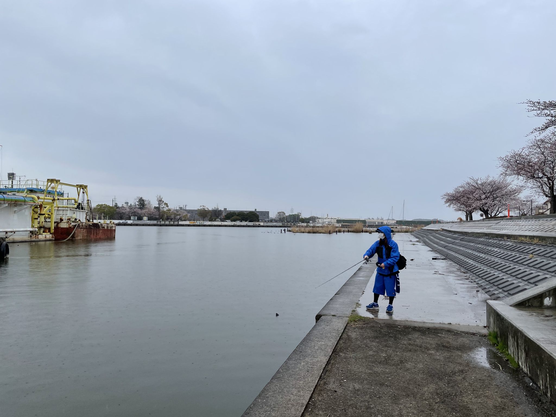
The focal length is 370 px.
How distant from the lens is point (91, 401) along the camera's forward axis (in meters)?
4.62

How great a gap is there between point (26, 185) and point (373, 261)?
3488cm

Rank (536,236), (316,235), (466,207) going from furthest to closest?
(316,235) → (466,207) → (536,236)

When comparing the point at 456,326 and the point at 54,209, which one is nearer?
the point at 456,326

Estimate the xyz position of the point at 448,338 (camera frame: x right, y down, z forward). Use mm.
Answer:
(2283, 1737, 4996)

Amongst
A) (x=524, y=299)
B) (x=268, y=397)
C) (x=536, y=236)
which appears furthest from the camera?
(x=536, y=236)

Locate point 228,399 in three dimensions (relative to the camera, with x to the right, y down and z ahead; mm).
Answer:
(-632, 2437, 4758)

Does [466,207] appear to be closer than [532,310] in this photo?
No

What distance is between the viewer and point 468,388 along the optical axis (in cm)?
348

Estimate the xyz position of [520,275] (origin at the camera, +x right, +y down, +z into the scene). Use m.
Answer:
(5.19, 1.43, 8.00)

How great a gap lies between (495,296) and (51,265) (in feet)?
58.6

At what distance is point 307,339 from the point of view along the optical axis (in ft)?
16.5

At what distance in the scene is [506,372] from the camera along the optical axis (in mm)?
3789

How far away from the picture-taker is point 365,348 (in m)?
4.59

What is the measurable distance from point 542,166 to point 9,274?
106 ft

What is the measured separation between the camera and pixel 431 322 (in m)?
5.77

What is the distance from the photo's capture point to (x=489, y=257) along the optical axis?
11742 millimetres

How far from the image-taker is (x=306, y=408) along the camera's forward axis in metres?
3.17

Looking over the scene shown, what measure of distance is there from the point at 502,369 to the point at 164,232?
71382mm

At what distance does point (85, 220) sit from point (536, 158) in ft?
149

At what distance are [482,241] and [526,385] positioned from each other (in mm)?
13440

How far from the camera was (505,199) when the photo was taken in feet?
162

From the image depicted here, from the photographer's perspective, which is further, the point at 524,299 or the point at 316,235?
the point at 316,235
